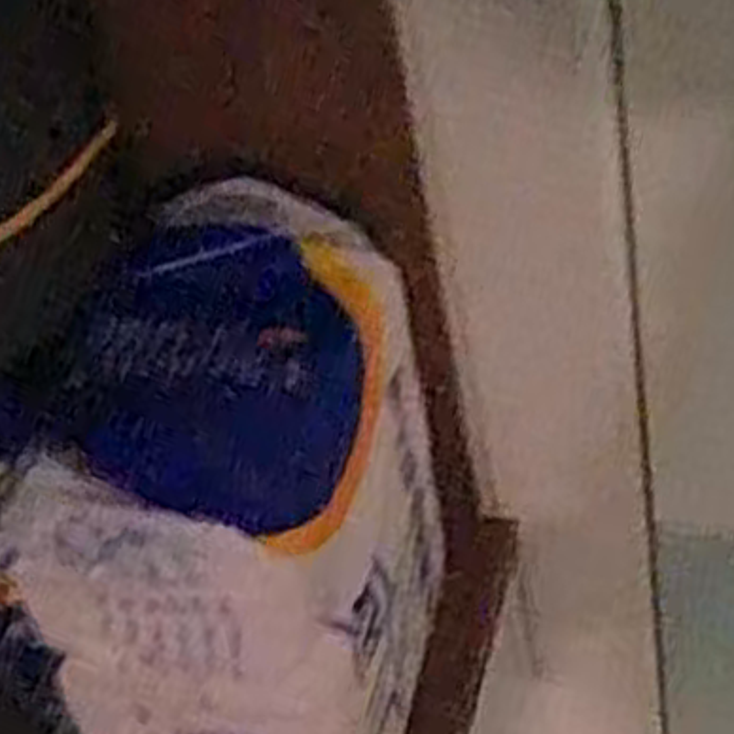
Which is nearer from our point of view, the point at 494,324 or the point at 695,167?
the point at 695,167

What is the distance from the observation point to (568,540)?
27.52 inches

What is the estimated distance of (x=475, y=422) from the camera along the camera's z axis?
65.9cm

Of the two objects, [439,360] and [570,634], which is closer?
[439,360]

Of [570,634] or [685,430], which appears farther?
[570,634]

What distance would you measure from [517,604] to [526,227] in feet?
0.787

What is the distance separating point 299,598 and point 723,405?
273 mm

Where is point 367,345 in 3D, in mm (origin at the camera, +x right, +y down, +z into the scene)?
(0, -9, 533)

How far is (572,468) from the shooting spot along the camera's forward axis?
669 mm

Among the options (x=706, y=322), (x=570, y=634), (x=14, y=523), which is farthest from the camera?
(x=570, y=634)

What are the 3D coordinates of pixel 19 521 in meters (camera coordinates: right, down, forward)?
(-0.110, 0.049, 0.435)

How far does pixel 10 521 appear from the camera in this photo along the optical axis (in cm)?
44.0

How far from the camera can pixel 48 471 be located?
43.7 cm

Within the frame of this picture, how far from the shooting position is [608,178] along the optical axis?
1.805ft

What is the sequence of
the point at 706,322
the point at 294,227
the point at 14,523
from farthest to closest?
1. the point at 706,322
2. the point at 294,227
3. the point at 14,523

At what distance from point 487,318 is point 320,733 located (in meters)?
0.210

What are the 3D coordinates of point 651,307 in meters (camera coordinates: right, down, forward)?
(0.130, -0.027, 0.607)

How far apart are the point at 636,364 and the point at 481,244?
4.00 inches

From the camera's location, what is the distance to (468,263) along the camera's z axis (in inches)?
23.62

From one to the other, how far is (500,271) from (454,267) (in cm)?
2.0

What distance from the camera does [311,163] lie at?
0.567 metres

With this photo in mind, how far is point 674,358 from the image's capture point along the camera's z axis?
2.052 feet

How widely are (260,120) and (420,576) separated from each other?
20.4 centimetres
